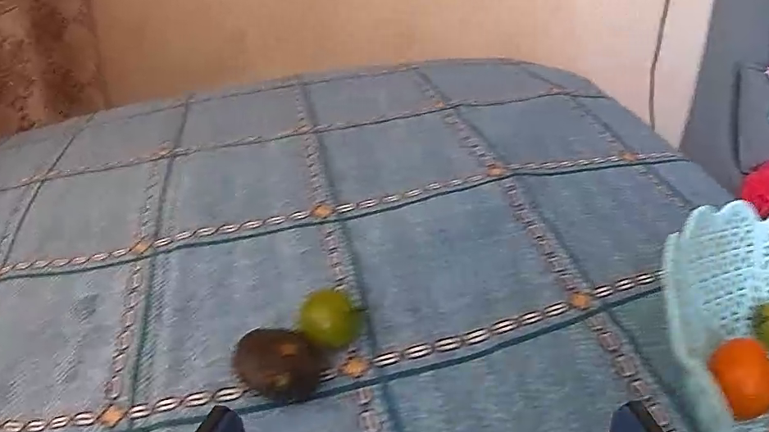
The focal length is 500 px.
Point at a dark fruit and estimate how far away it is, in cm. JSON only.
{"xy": [279, 366], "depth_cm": 20.9}
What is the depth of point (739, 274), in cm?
25.1
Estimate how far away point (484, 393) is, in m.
0.23
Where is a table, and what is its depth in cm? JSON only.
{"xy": [23, 304], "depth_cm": 24.4}
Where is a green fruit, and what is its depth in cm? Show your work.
Position in the image: (332, 316)
Edges: (306, 298), (355, 338)
Size in pixels = √((355 - 306)² + (338 - 298)²) = 63 px
Real size ≈ 3.1 cm
Depth = focal length · real size / size in pixels = 500 · 3.1 / 63 = 24.6 cm
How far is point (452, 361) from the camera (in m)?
0.24
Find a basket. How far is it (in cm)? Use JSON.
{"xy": [720, 263], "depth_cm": 24.7}
